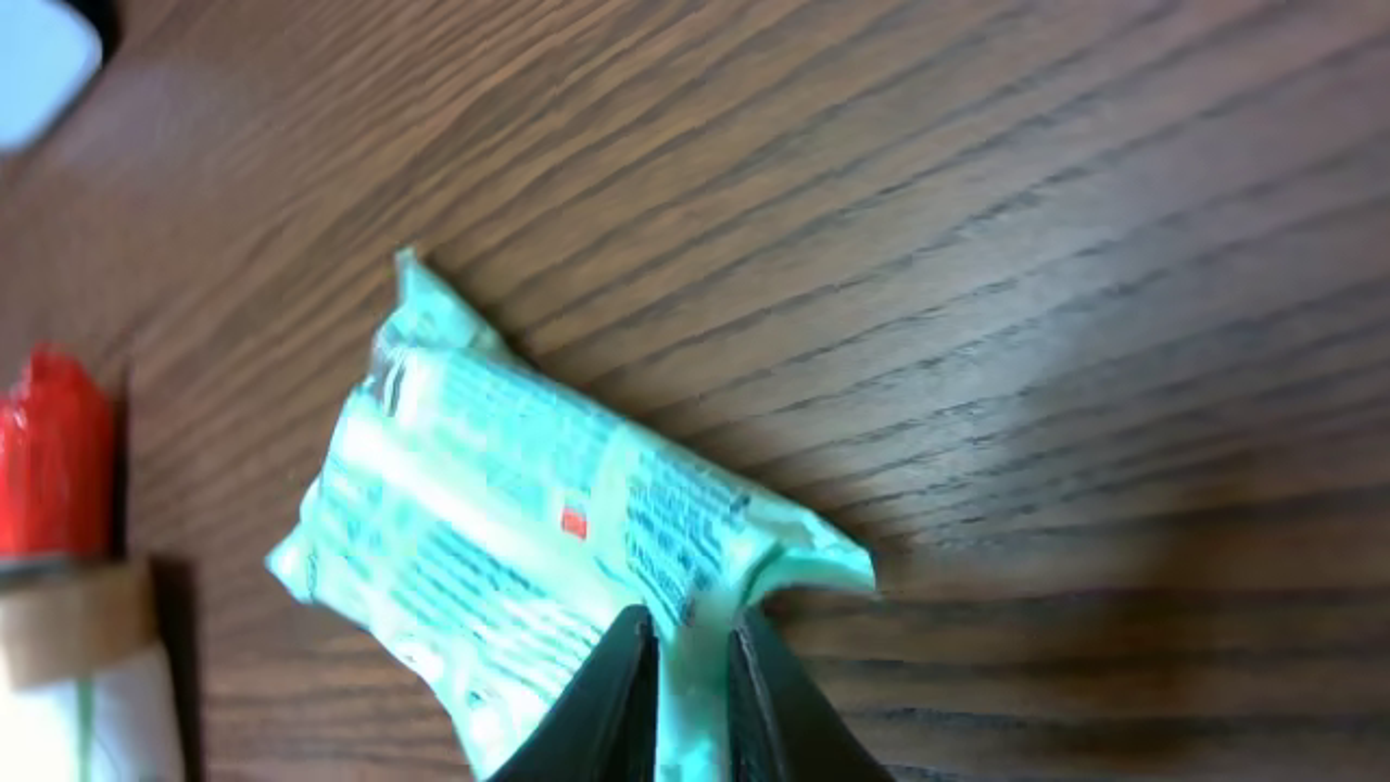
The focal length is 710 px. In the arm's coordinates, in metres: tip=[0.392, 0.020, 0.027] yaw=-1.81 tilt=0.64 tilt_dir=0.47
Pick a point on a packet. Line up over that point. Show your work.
Packet: at (509, 518)
Spot straight below the gripper: (780, 586)
Gap right in the picture: about -0.051 m
Gap up in the picture: about 0.011 m
Picture right, in the arm's axes = (cos(yaw), sin(yaw)) = (cos(-1.81), sin(-1.81)) = (-0.237, -0.972)
Picture up, in the arm's axes = (-sin(yaw), cos(yaw)) = (0.972, -0.237)
Move = gap right * picture right + gap up * picture up = -0.051 * (-0.237, -0.972) + 0.011 * (0.972, -0.237) = (0.023, 0.047) m
New position = tip + move = (0.392, 0.020) + (0.023, 0.047) = (0.415, 0.067) m
Distance to move = sqrt(0.023^2 + 0.047^2) = 0.052 m
Lined up to begin with (within 0.02 m)? 0.052 >= 0.02, so no
